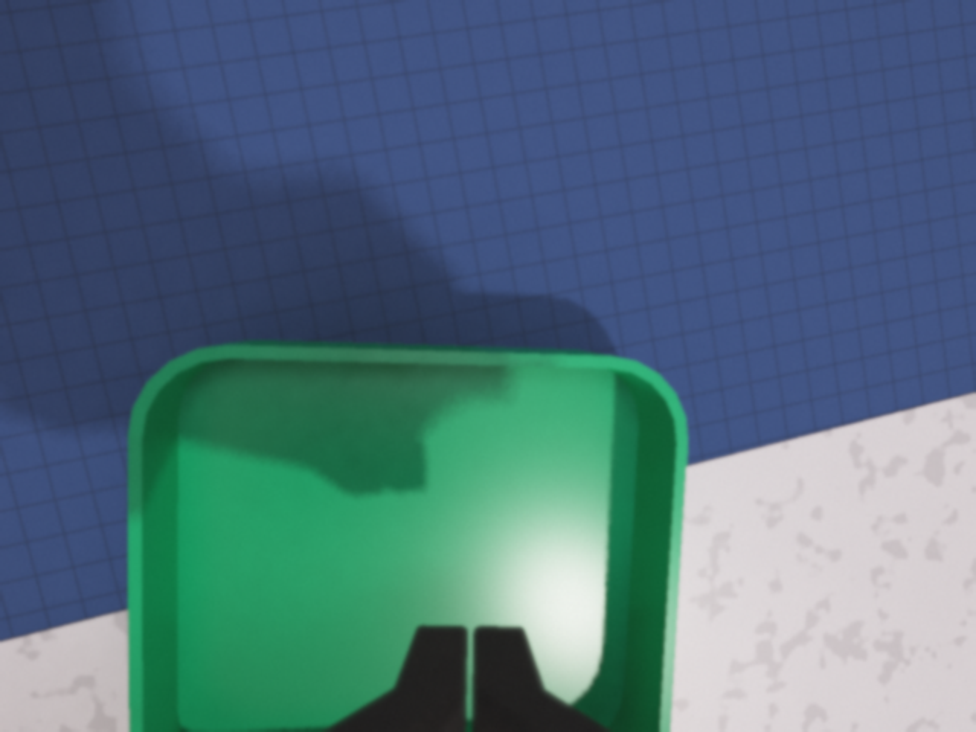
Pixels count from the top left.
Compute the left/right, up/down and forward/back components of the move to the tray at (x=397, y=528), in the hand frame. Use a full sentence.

Move 1.8 centimeters to the left, 0.5 centimeters up and 4.6 centimeters forward.

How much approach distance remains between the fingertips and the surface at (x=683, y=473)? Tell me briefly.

Still 3.2 centimeters.

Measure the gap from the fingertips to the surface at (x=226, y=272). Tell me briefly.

Around 10.0 centimeters, I'd say.

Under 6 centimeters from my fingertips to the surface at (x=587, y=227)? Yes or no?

no

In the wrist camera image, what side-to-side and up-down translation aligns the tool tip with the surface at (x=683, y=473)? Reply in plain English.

4.7 centimeters to the right and 2.3 centimeters up to line up with the surface at (x=683, y=473).

